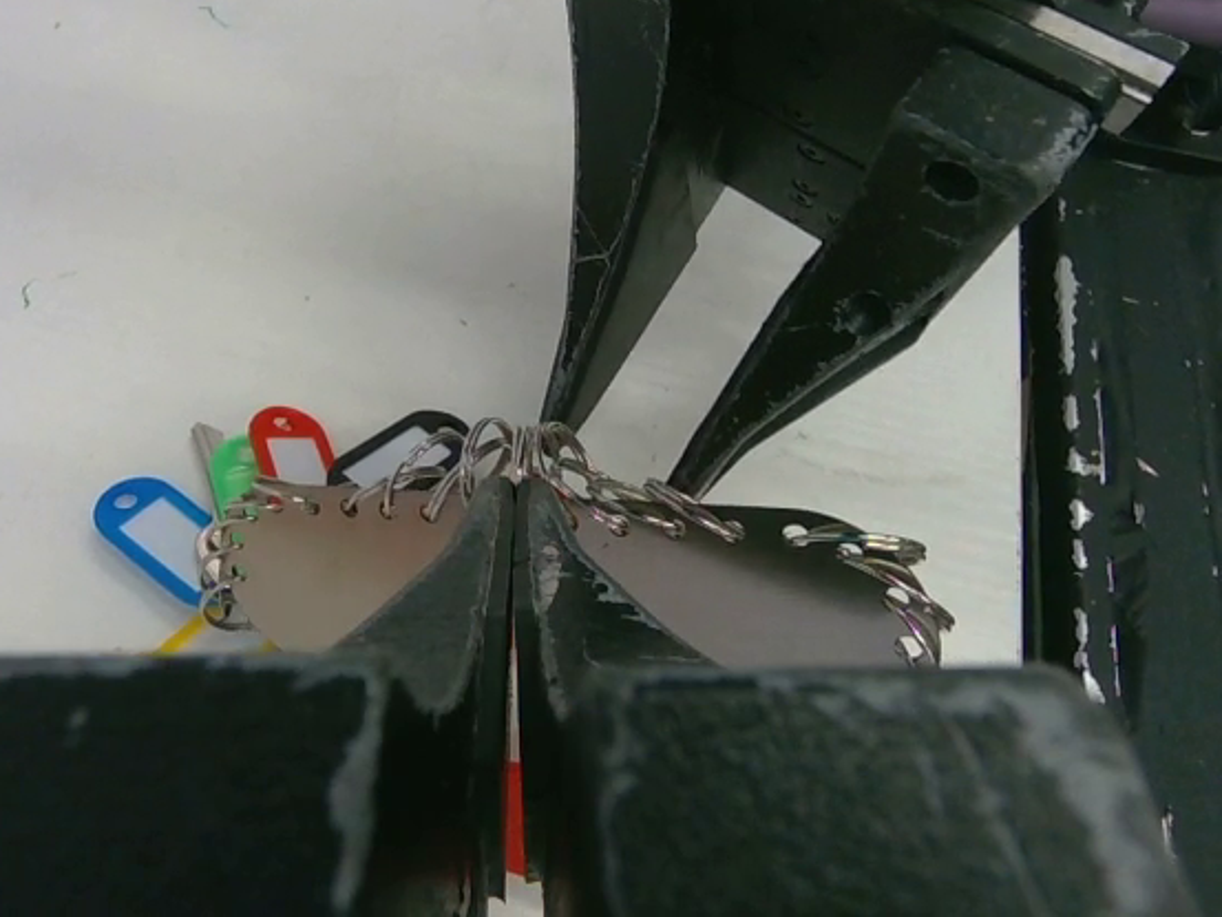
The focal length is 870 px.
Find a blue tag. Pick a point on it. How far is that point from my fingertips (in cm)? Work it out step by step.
Where the fingertips would meet: pixel (514, 496), depth: about 14.9 cm
Blue tag: pixel (153, 524), depth: about 23.2 cm
Ahead = object depth - fingertip depth = 23.2 - 14.9 = 8.3 cm
Right of the fingertips: about -9.9 cm
Down from the fingertips: about 1.9 cm
Distance = sqrt(ahead^2 + right^2 + down^2) = sqrt(8.3^2 + (-9.9)^2 + 1.9^2) = 13.1 cm
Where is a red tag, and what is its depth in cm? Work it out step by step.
Pixel: (286, 440)
Opposite edges: (250, 435), (331, 454)
Apparent span = sqrt((331 - 250)^2 + (454 - 435)^2) = 83 px
Real span: about 2.4 cm
Distance from the camera = focal length * real span / apparent span = 870 * 2.4 / 83 = 25.2 cm
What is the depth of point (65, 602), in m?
0.223
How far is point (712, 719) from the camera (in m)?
0.032
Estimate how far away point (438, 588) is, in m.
0.095
